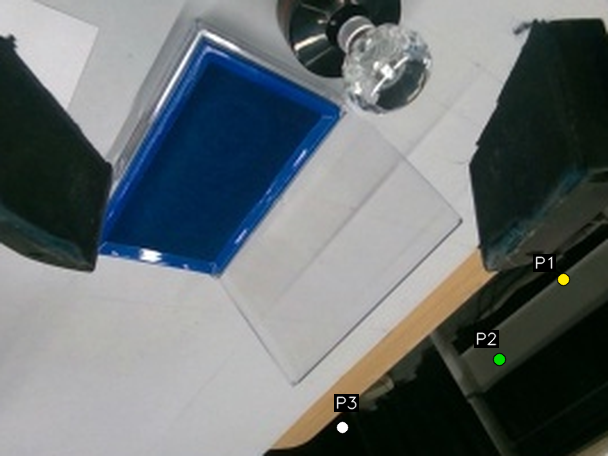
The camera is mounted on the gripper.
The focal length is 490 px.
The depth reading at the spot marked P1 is 65.5 inches.
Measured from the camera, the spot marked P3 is 71.9 inches away.
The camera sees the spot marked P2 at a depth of 69.6 inches.
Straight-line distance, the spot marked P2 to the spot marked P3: 24.5 inches.
